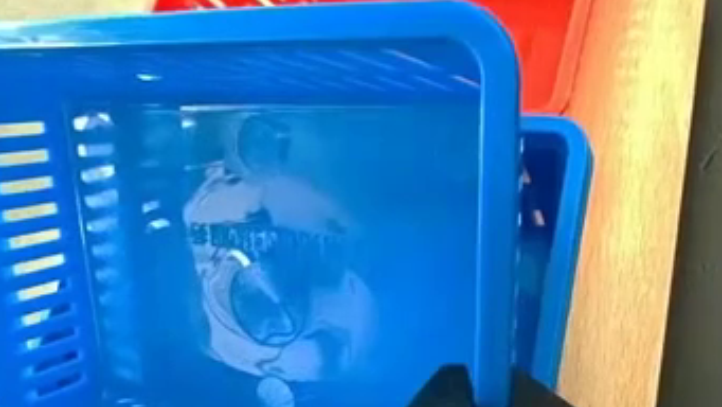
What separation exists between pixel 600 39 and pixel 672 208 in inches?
2.56

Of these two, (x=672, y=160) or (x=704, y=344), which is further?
(x=704, y=344)

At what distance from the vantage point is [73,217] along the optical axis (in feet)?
0.689

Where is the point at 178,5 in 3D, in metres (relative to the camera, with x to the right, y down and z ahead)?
(-0.063, -0.069, 0.255)

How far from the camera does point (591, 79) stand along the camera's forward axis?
22.8 centimetres

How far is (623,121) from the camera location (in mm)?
219

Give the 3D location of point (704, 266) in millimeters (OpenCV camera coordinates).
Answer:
(169, 30, 323)

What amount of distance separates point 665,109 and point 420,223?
10.3cm

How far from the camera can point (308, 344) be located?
18.3cm

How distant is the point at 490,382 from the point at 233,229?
4.53 inches

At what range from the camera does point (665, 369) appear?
31.5cm

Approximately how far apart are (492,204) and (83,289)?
165 mm

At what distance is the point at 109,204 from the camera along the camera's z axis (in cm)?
20.6

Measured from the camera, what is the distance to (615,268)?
20.4 centimetres

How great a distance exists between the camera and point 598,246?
209 mm

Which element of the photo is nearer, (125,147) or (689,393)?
(125,147)

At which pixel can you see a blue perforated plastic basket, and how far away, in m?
[161, 291], 0.202 m

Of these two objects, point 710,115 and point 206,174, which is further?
point 710,115
